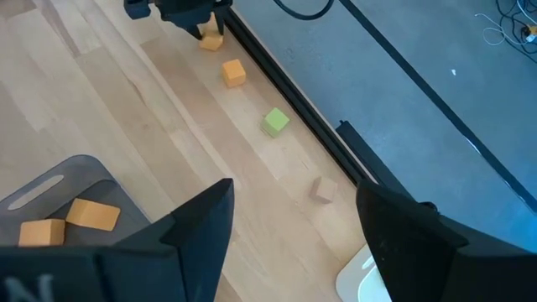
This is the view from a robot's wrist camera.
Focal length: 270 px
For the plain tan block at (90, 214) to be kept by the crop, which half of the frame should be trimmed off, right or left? Right.
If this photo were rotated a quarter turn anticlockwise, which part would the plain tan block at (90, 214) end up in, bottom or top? Bottom.
